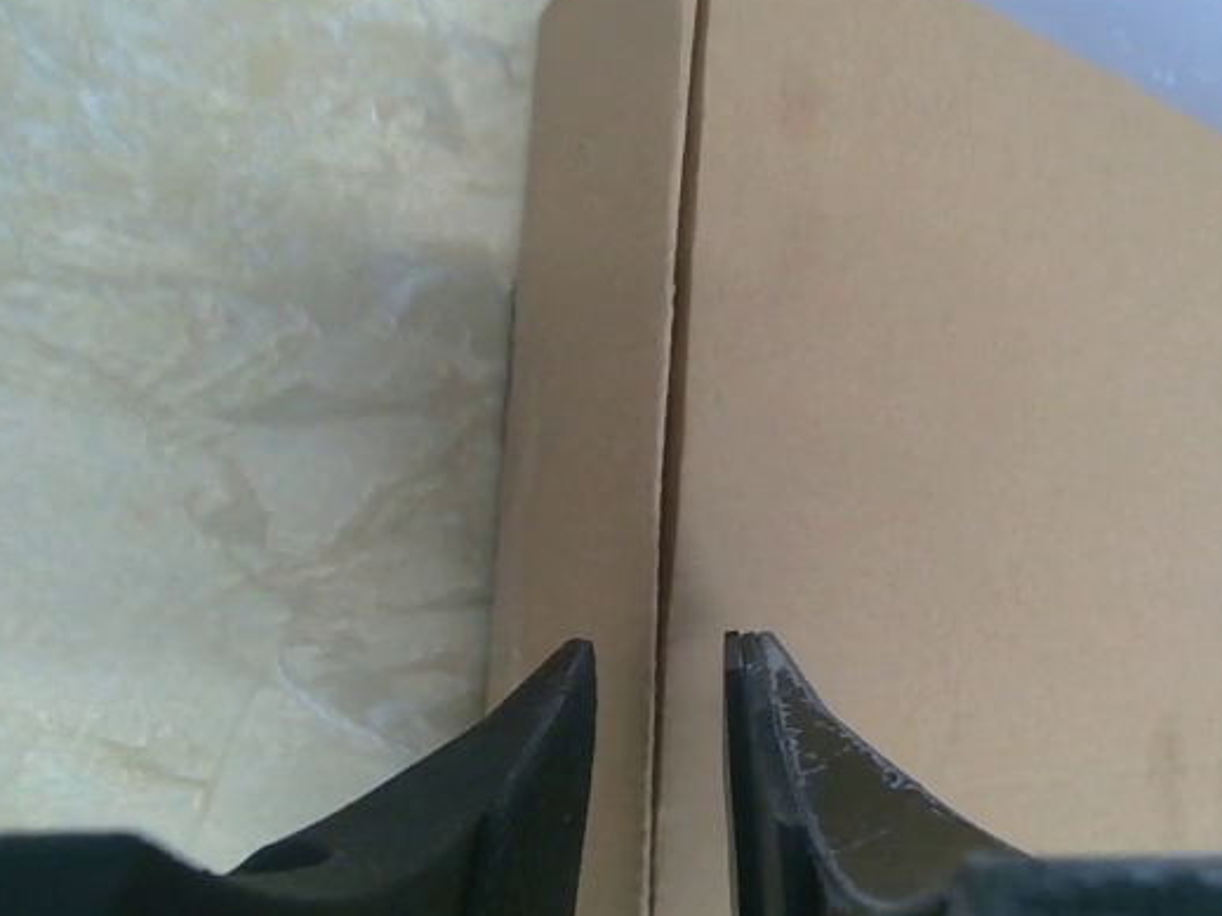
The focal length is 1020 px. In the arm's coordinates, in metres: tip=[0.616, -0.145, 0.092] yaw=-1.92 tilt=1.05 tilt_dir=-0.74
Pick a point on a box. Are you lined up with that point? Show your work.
Box: pixel (957, 389)
Where the gripper would land if it went straight down: (634, 643)
Error right in the image ~ 0.069 m
Error up in the image ~ 0.047 m
Image right, in the arm's axes = (cos(yaw), sin(yaw)) = (cos(-1.92), sin(-1.92)) = (-0.342, -0.940)
Image up, in the arm's axes = (-sin(yaw), cos(yaw)) = (0.940, -0.342)
Move = error right * image right + error up * image up = 0.069 * (-0.342, -0.940) + 0.047 * (0.940, -0.342) = (0.021, -0.081) m
Target = tip + move = (0.616, -0.145) + (0.021, -0.081) = (0.637, -0.226) m
Length of the move = sqrt(0.021**2 + (-0.081)**2) = 0.084 m
Lined up (within 0.02 m)? 0.084 >= 0.02, so no
